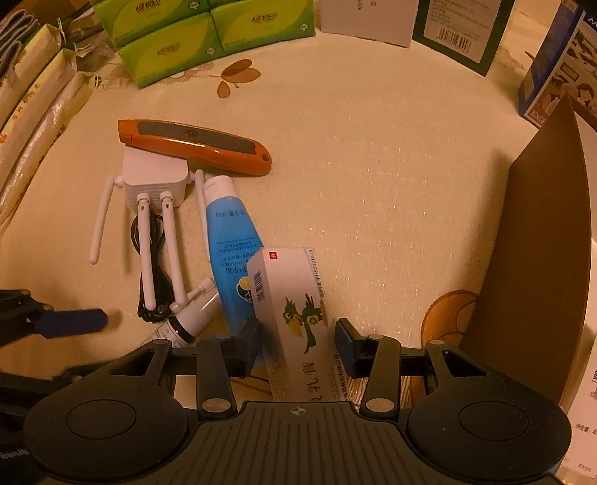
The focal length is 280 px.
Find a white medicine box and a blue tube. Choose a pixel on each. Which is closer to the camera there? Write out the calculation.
White medicine box: at (291, 298), depth ≈ 13.8 cm
Blue tube: at (231, 238), depth ≈ 19.2 cm
Compare the depths: 13.8 < 19.2
Answer: white medicine box
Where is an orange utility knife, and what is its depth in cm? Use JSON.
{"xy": [194, 147], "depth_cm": 20.1}
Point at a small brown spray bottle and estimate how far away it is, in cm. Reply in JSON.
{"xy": [194, 317], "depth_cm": 17.8}
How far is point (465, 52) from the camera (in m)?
0.262
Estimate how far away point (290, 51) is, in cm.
29.6
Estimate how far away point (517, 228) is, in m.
0.162
